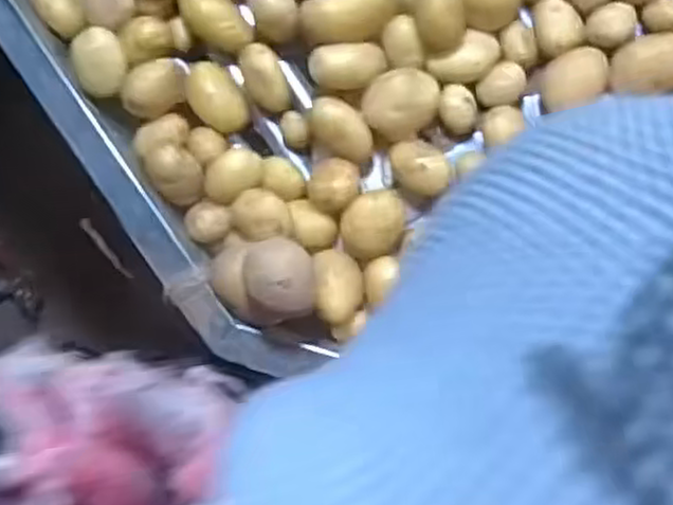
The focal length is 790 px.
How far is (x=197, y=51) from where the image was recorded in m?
0.581

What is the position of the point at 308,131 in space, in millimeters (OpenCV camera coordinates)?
(-19, -84, 548)

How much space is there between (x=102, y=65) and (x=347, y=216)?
0.191 meters

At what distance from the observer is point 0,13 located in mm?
533

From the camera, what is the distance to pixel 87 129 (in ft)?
1.727

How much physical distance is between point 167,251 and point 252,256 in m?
0.075

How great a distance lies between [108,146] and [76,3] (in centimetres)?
10.9

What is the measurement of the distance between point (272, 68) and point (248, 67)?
1.8 centimetres

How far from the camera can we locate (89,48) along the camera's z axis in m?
0.521

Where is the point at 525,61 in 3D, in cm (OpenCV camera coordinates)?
(12.5, -12.6, 51.9)

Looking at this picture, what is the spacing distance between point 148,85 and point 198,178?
7.0cm

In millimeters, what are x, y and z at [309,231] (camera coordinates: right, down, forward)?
(-18, -15, 543)

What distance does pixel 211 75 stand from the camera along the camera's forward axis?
21.54 inches

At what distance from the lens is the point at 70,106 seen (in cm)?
52.8

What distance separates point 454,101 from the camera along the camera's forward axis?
20.73 inches

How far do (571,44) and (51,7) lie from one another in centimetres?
35.1

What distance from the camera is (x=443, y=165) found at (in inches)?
20.71

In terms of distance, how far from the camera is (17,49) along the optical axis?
529mm
